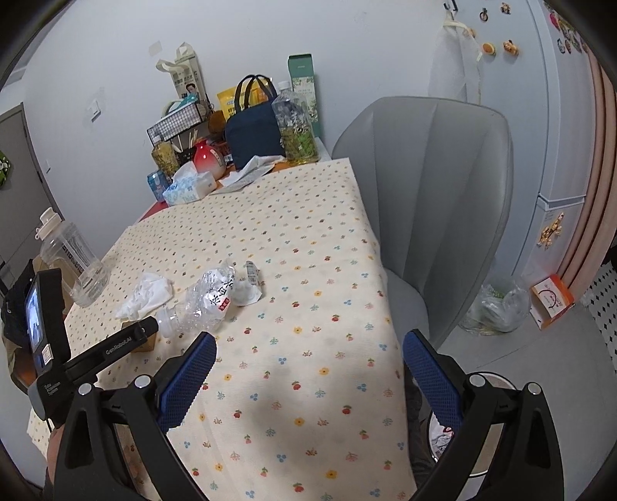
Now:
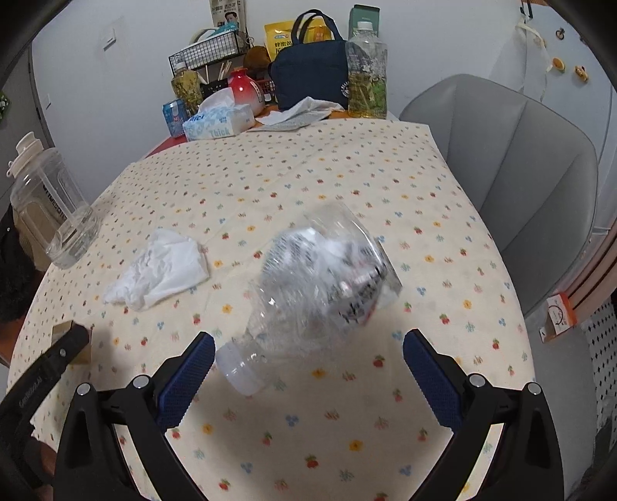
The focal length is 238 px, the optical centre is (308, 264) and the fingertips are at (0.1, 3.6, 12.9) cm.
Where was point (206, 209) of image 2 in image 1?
[176, 258]
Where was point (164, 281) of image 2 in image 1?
[149, 302]
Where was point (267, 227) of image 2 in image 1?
[206, 265]
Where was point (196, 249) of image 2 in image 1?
[165, 282]
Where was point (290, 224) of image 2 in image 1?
[219, 261]
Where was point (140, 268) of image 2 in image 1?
[135, 296]
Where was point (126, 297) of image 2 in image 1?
[127, 312]
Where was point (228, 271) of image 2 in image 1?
[182, 293]
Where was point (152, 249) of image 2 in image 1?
[142, 284]
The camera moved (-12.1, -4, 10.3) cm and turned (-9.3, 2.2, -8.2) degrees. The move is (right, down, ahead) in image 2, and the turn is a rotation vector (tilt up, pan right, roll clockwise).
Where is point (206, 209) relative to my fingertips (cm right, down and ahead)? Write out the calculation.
Match in image 1: (176, 258)
Lens distortion: too large to triangulate
Depth by eye: about 24.9 cm
Right of the camera: about -11.6 cm
Down from the camera: about -6.2 cm
Offset = (right, down, depth) - fingertips = (-11.6, -6.2, 24.9) - (0.1, 3.6, 12.9) = (-11.7, -9.8, 12.0) cm
Would the fingertips close on that exact spot? no
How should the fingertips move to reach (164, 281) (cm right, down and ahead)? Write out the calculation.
Match in image 1: (149, 302)
Lens distortion: noticeable, but triangulation still works here
With the camera's turn undone = (149, 302) rotated by (9.3, -2.2, 8.2) degrees = (135, 240)
Shift in y = 240 - 281 = -41 px
Pixels from centre = 240 - 264 = -24 px
Depth = (focal length * move down - pixels from centre * move ahead) / shift = (238 * (-4) - (-24) * 10.3) / (-41) = (-952 - (-247.2)) / (-41) = -704.8 / (-41) = 17.2 cm
Right of the camera: about -12.1 cm
Down from the camera: about 1.4 cm
Offset = (right, down, depth) - fingertips = (-12.1, 1.4, 17.2) - (0.1, 3.6, 12.9) = (-12.2, -2.2, 4.3) cm
Would the fingertips close on that exact spot? no
